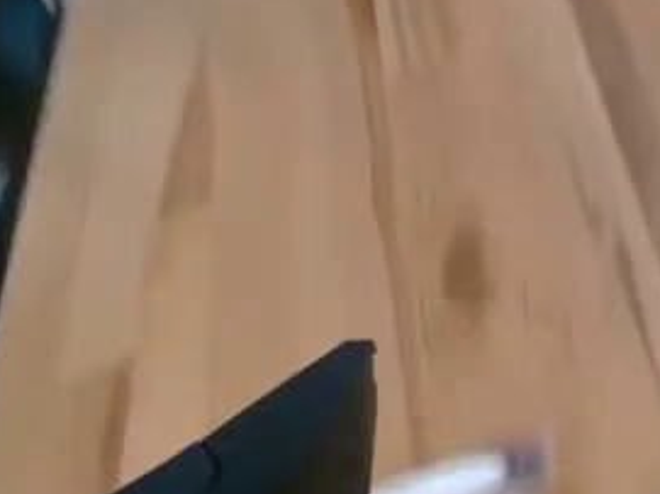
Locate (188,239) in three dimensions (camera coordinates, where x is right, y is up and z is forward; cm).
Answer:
(-6.1, 0.3, 37.1)

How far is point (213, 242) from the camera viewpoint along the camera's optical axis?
361 mm

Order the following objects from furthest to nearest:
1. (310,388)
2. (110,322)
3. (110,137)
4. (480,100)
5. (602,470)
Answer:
(110,137)
(110,322)
(480,100)
(602,470)
(310,388)

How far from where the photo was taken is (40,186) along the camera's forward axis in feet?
1.53

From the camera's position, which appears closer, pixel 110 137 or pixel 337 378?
pixel 337 378

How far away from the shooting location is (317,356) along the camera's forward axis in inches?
11.64

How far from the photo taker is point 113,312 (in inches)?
14.78

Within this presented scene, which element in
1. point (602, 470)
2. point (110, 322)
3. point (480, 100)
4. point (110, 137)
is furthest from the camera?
point (110, 137)

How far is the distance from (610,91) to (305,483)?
0.24m

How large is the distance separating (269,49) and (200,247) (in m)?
0.11

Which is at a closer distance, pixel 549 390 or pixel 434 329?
pixel 549 390

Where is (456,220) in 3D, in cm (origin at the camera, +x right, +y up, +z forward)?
(4.8, 1.0, 28.9)

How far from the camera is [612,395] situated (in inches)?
8.74

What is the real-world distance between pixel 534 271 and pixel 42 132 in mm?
342

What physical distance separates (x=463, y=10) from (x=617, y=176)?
124 millimetres

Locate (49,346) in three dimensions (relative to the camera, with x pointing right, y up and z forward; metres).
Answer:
(-0.125, -0.045, 0.389)

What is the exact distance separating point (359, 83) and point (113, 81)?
0.18 meters

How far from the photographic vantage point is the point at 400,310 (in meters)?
0.28

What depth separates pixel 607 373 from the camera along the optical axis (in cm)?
22.6

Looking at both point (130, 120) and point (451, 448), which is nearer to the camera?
point (451, 448)

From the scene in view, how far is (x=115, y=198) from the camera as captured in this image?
41.9cm

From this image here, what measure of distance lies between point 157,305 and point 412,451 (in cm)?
15.3

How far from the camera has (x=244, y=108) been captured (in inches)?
15.64
